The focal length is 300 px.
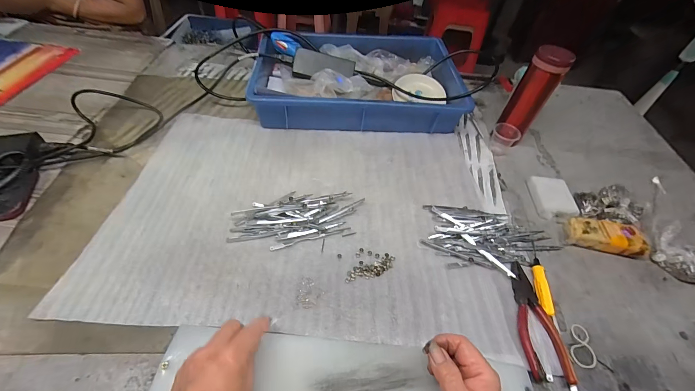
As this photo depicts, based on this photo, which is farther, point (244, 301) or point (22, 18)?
point (22, 18)

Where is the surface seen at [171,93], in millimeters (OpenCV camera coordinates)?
(-371, -214, 629)

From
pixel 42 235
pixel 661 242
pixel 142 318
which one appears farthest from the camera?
pixel 661 242

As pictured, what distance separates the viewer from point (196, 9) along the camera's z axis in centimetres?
188.9

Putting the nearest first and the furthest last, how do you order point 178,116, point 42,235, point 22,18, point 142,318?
point 142,318 → point 42,235 → point 178,116 → point 22,18

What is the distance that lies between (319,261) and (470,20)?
1597mm

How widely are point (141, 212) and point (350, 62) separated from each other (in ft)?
1.530

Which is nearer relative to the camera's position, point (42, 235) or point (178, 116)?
point (42, 235)

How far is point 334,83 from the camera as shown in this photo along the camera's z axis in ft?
1.905

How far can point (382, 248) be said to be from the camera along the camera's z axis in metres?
0.440

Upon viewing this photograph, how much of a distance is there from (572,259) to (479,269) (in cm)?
15.8

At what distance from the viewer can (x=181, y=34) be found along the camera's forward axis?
1017mm

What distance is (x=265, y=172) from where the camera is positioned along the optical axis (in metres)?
0.515

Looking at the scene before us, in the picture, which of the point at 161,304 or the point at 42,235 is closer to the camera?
the point at 161,304

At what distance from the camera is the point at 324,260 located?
421 millimetres

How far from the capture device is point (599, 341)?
37.7 centimetres

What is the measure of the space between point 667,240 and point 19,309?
2.871ft

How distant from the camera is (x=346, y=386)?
1.049ft

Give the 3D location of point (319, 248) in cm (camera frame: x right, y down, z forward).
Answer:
(-4.0, 7.7, 43.2)

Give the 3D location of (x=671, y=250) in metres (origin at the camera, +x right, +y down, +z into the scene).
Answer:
(0.482, 0.081, 0.444)

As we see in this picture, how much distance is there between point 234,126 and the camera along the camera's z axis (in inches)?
22.94

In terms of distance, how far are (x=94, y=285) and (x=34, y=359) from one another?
8.4 cm

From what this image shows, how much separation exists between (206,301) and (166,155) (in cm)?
28.7
